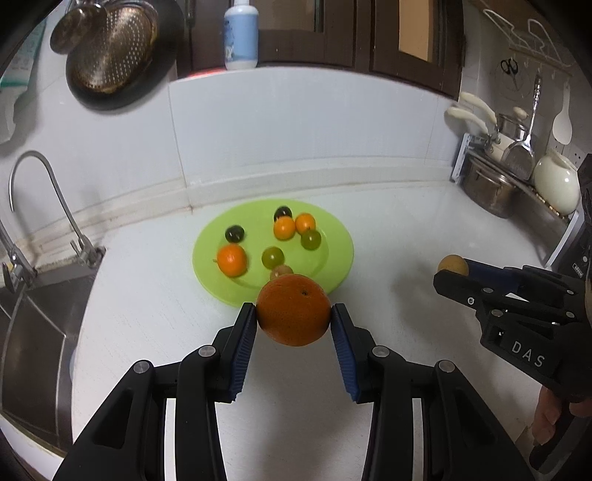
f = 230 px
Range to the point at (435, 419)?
The point at (435, 419) sits about 0.046 m away.
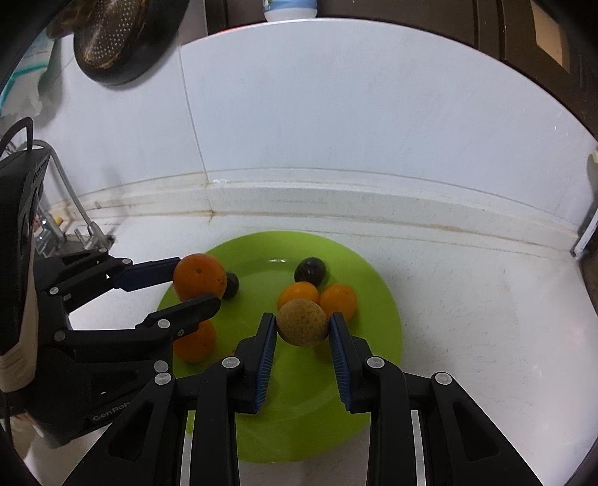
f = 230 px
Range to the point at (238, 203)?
The point at (238, 203) sits about 0.300 m away.
